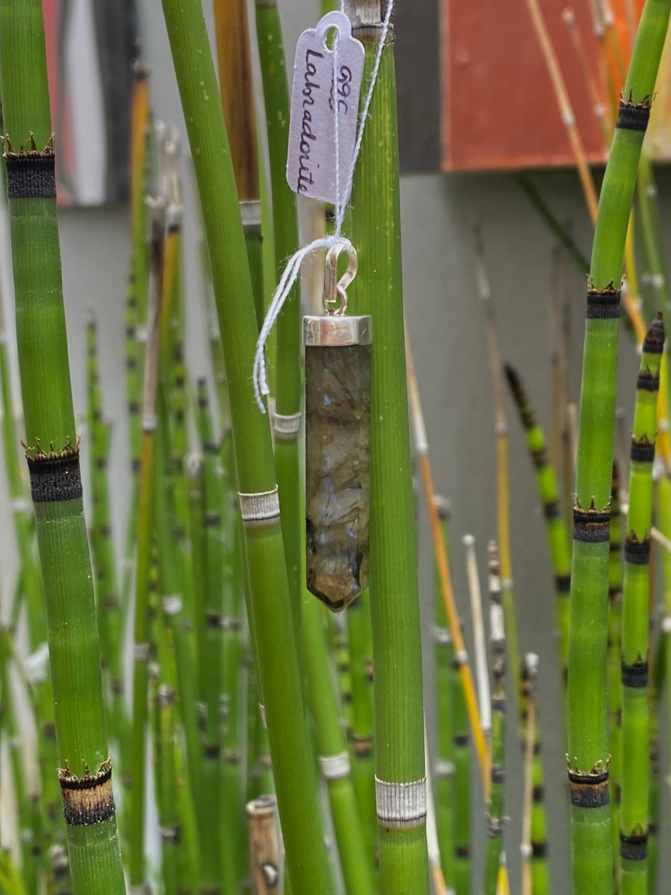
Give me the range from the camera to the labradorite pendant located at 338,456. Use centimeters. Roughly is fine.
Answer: 20 cm.
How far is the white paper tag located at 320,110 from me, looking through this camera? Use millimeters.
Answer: 198 mm.
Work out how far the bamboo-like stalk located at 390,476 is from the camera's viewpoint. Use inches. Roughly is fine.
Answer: 8 in.
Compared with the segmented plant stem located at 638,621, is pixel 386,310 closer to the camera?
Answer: Yes.
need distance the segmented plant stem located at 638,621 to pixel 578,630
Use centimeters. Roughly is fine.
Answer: 4 cm.
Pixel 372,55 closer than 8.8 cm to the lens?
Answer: No.
